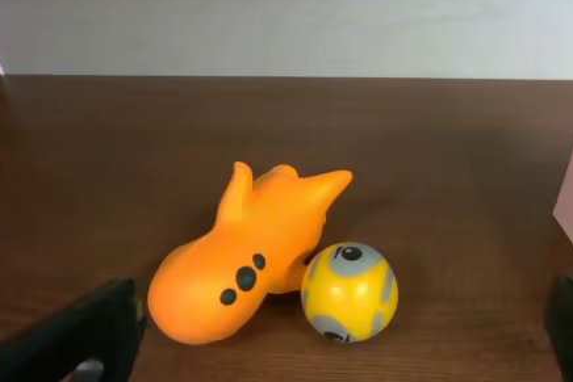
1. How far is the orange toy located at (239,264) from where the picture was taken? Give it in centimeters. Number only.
24.9
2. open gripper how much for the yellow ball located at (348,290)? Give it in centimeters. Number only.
5.6
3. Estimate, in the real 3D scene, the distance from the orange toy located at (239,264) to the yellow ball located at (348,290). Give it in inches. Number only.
2.6
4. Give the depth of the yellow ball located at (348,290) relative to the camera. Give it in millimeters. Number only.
234
